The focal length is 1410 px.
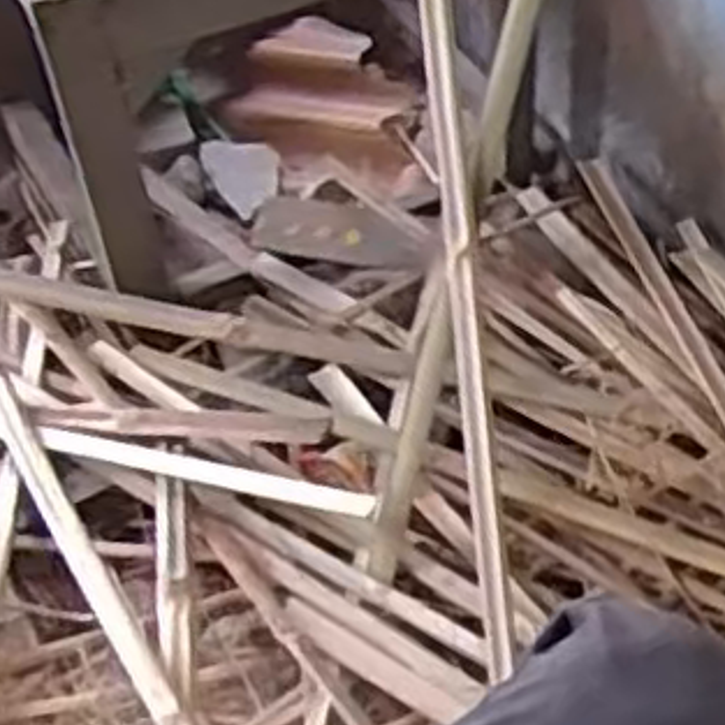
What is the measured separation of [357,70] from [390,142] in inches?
3.50

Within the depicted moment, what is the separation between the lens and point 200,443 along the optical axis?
113.1 centimetres

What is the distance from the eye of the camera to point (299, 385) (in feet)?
3.990

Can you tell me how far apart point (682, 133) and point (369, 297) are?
31.3 cm

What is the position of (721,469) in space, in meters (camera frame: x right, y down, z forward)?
(0.283, 0.085, 1.100)

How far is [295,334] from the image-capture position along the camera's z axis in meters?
1.219

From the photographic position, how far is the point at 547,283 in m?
1.235

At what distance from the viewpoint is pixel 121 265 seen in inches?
54.03

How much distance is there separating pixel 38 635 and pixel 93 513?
4.11 inches

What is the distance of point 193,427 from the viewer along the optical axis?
1126mm

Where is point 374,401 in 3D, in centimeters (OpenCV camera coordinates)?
(1.1, 3.2, 118.6)

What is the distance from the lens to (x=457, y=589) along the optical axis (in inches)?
42.52

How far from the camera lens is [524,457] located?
3.747 ft

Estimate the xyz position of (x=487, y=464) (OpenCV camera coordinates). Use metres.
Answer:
(0.099, 0.079, 1.117)

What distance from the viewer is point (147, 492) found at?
116.7cm

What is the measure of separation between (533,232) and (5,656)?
1.844 feet

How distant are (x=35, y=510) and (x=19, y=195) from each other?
1.211 feet

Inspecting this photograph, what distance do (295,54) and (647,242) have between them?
45.5cm
